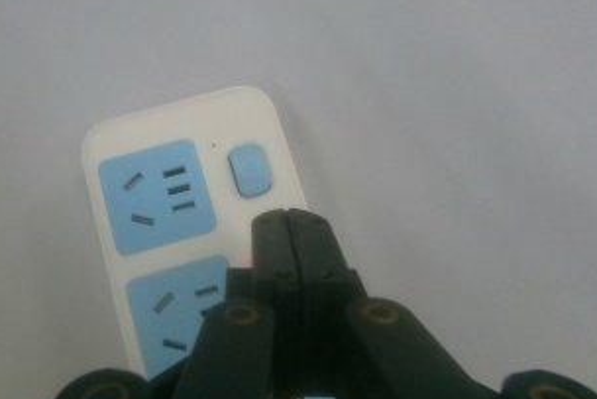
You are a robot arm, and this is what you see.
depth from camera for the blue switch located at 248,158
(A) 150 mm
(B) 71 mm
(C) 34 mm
(A) 150 mm
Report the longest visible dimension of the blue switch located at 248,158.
18 mm
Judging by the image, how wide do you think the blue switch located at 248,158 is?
12 mm
